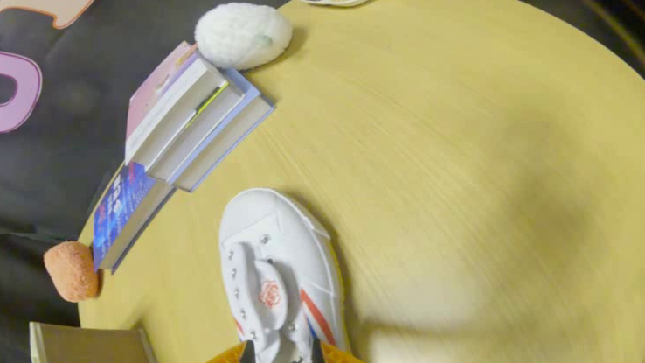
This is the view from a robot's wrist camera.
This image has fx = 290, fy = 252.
[INFO] the surface at (211, 121) vs the surface at (412, 146) farther: the surface at (211, 121)
[INFO] depth at the surface at (437, 267): 17 centimeters
[INFO] camera proximity the surface at (131, 122) vs the surface at (379, 282): the surface at (379, 282)
[INFO] the surface at (95, 88) to the surface at (187, 94) dist: 48 centimeters
[INFO] the surface at (187, 94) camera range: 28 centimeters
[INFO] the surface at (211, 121) → the surface at (412, 146) length: 22 centimeters
[INFO] the surface at (95, 88) distance from lens: 50 centimeters
